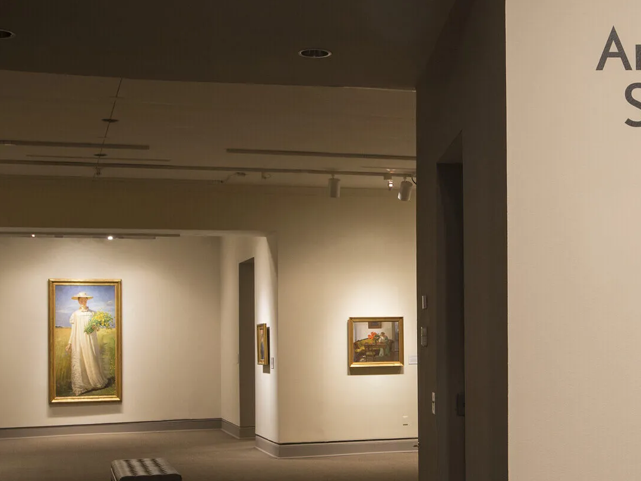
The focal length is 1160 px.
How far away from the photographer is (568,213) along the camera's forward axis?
142 inches

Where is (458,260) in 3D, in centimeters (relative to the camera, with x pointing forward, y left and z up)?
(631, -76, -11)

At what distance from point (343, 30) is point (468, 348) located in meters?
2.01

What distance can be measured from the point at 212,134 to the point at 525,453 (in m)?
8.45

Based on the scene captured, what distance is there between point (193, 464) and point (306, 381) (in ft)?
6.04

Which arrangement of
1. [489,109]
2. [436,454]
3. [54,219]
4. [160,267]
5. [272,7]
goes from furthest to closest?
[160,267] → [54,219] → [436,454] → [272,7] → [489,109]

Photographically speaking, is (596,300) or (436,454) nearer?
(596,300)

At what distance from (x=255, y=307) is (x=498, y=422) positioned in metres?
14.9

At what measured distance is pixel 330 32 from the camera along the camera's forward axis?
6066 millimetres

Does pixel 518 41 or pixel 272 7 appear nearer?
pixel 518 41

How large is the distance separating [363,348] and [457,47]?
11433 mm

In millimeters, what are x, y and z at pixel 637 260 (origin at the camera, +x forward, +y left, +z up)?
(3553, -993, -62)

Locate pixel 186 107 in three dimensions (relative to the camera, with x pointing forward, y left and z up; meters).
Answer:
(10.28, 1.14, 1.15)

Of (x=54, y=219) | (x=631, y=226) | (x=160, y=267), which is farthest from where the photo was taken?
(x=160, y=267)

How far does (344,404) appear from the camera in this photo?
16.4 m

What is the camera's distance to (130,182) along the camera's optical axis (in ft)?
50.9

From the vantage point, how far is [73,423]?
2059 cm

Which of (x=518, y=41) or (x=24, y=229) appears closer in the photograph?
(x=518, y=41)

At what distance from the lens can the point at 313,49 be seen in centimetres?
649

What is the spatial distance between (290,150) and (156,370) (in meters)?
9.00

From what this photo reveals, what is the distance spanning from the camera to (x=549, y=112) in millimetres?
3629

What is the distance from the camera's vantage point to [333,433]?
16335 millimetres

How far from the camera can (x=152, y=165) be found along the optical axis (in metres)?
14.1
